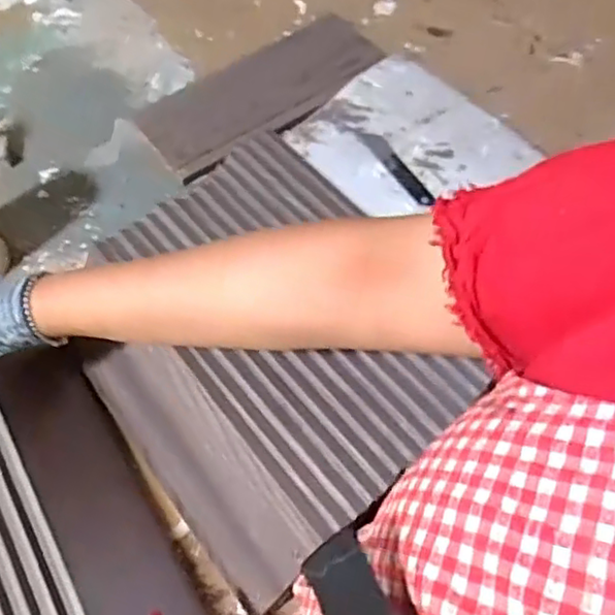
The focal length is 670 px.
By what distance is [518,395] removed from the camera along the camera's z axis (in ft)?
0.824

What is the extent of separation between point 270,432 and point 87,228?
14.03 inches

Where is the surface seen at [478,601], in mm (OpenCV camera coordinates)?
(50, 88, 206)

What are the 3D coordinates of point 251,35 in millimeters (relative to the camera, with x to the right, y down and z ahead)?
(-74, -350, 863)

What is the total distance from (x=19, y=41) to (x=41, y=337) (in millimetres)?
552

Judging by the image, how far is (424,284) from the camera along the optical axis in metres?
0.358

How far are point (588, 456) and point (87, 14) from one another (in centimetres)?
84.4

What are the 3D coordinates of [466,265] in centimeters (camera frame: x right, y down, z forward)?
(7.1, -1.9, 31.1)

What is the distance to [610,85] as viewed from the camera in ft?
2.813

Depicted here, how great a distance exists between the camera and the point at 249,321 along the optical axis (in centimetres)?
40.7

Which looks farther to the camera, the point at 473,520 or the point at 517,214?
the point at 517,214

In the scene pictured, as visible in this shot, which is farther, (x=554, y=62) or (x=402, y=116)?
(x=554, y=62)

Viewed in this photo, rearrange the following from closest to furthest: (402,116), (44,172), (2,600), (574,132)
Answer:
1. (2,600)
2. (402,116)
3. (44,172)
4. (574,132)

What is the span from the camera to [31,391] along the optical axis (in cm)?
51.2

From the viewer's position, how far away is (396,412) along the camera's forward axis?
0.477 meters

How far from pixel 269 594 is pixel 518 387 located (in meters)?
0.293

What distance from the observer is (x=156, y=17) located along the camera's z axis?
2.826 ft

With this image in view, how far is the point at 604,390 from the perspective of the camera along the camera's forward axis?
0.221 meters

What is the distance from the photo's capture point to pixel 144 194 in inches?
27.99

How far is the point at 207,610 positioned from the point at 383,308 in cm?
27.6

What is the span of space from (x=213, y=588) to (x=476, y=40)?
0.724 meters

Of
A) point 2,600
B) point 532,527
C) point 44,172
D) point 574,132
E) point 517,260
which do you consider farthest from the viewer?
point 574,132
